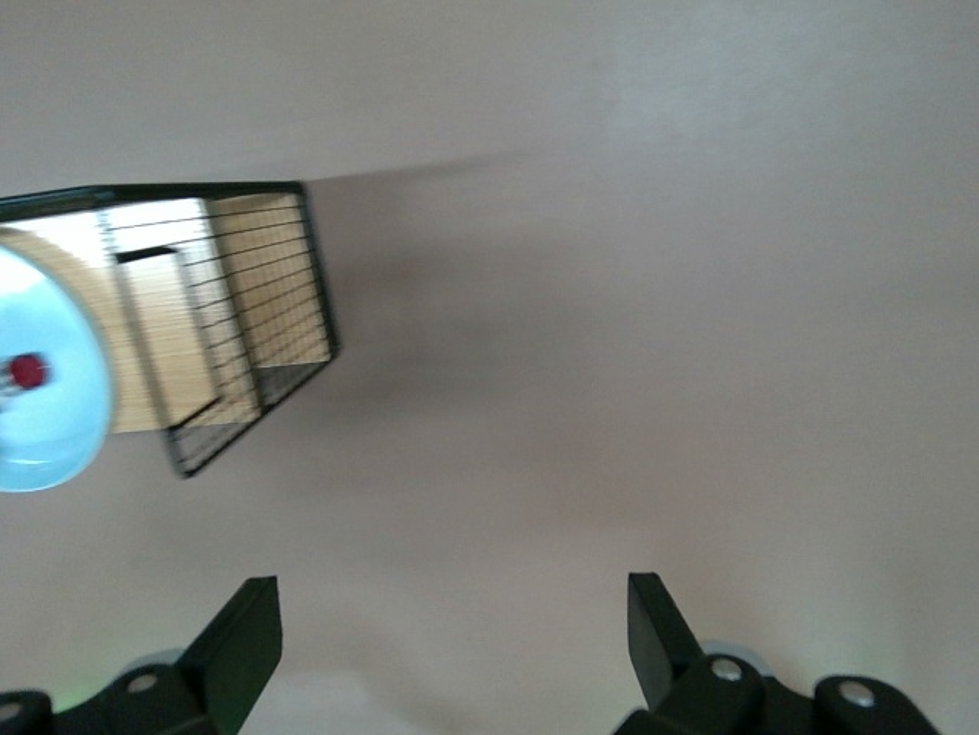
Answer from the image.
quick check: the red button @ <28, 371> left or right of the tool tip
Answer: left
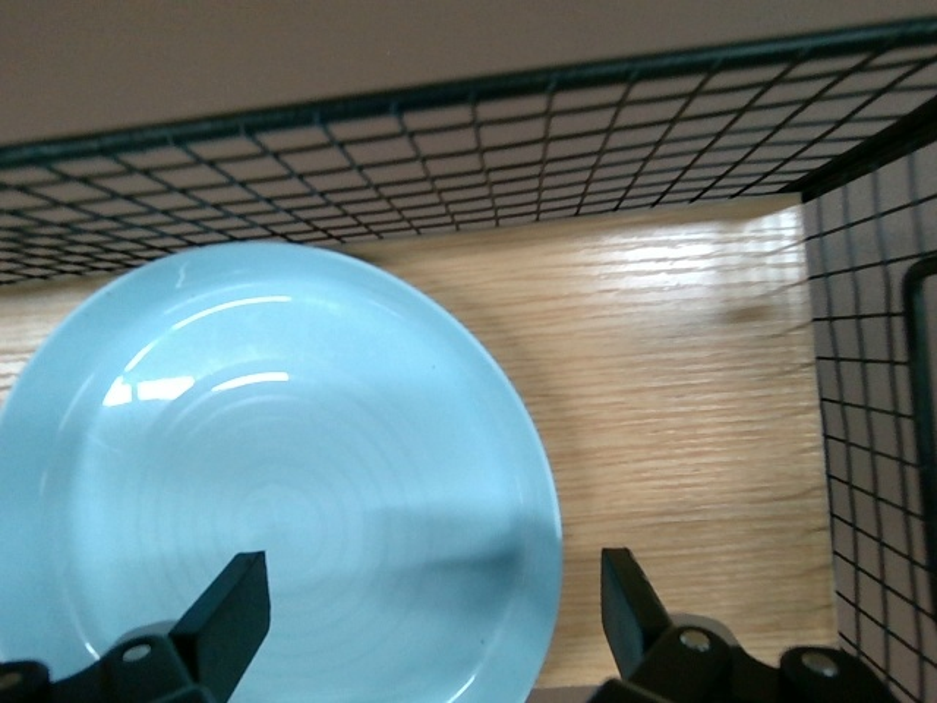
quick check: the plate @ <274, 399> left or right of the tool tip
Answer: left
